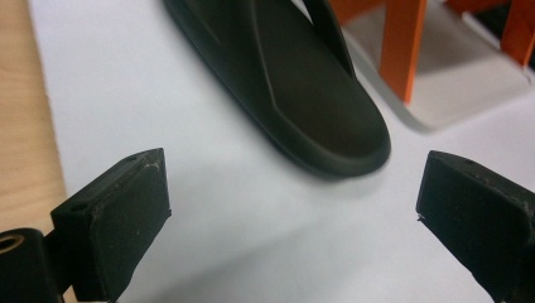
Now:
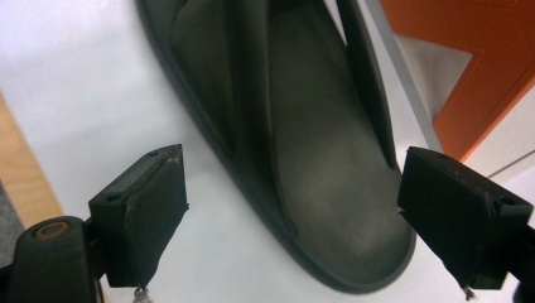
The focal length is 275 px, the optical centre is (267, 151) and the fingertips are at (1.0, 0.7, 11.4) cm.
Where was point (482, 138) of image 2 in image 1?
[412, 63]
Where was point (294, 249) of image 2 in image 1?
[283, 126]
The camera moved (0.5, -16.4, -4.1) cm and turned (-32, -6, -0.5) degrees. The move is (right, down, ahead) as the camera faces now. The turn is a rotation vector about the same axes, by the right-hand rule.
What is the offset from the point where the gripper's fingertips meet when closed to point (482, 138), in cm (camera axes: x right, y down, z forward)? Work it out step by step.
In image 1: (412, 63)
Lens distortion: small
Without the rotation = (412, 63) rotated by (32, 6, 0.5) degrees = (541, -194)
Parallax in y = -194 - 138 = -332 px
Pixels from centre = -194 - 151 = -345 px
Depth = (focal length * move down - pixels from centre * move ahead) / parallax = (275 * (-16.4) - (-345) * (-4.1)) / (-332) = (-4510 - 1414.5) / (-332) = -5924.5 / (-332) = 17.8 cm
Right of the camera: about 14.1 cm
Down from the camera: about -0.9 cm
From the fingertips = (right, down, depth) - fingertips = (14.1, -0.9, 17.8) - (1.0, 0.7, 11.4) = (13.1, -1.6, 6.4) cm
Between the fingers? no
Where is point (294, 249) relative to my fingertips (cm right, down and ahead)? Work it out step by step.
In image 1: (283, 126)
Lens distortion: small
Without the rotation = (283, 126) rotated by (32, 6, 0.5) degrees = (322, -59)
Parallax in y = -59 - 249 = -308 px
Pixels from centre = -59 - 151 = -210 px
Depth = (focal length * move down - pixels from centre * move ahead) / parallax = (275 * (-16.4) - (-210) * (-4.1)) / (-308) = (-4510 - 861) / (-308) = -5371 / (-308) = 17.4 cm
Right of the camera = (x - centre x) * depth / focal length = (294 - 267) * 17.4 / 275 = 1.7 cm
Down from the camera = (y - centre y) * depth / focal length = (249 - 151) * 17.4 / 275 = 6.2 cm
From the fingertips = (right, down, depth) - fingertips = (1.7, 6.2, 17.4) - (1.0, 0.7, 11.4) = (0.7, 5.5, 6.0) cm
Between the fingers? no
